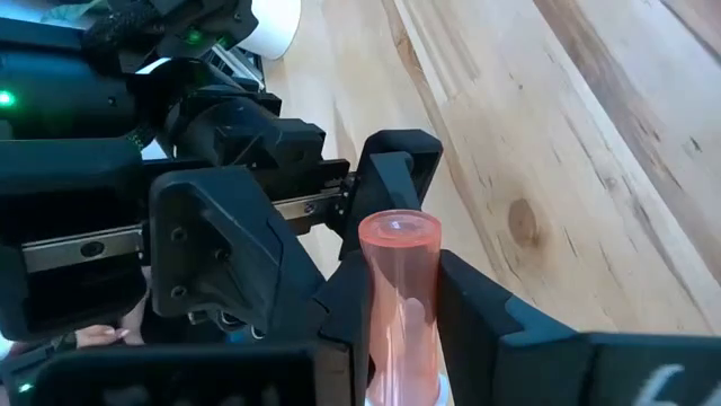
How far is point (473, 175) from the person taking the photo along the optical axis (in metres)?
0.24

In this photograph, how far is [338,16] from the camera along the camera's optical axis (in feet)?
1.26

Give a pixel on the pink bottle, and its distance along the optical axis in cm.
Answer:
(401, 299), 9.4 cm

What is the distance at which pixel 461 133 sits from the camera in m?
0.25

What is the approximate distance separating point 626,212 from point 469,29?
160 millimetres

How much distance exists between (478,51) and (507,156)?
8.0 cm

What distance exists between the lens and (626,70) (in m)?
0.18

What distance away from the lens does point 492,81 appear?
0.783 feet

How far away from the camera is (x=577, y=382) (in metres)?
0.04

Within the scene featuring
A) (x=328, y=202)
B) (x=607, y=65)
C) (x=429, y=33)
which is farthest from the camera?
(x=429, y=33)

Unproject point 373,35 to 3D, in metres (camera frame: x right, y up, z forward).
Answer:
(0.005, 0.156, 0.337)

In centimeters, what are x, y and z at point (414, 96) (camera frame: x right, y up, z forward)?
(3.6, 8.5, 29.0)

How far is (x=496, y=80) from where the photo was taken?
0.24m

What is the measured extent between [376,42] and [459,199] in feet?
0.57

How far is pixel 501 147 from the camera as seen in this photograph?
0.23 m

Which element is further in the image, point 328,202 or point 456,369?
point 328,202

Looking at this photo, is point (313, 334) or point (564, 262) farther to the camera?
point (564, 262)

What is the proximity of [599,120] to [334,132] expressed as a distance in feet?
0.78
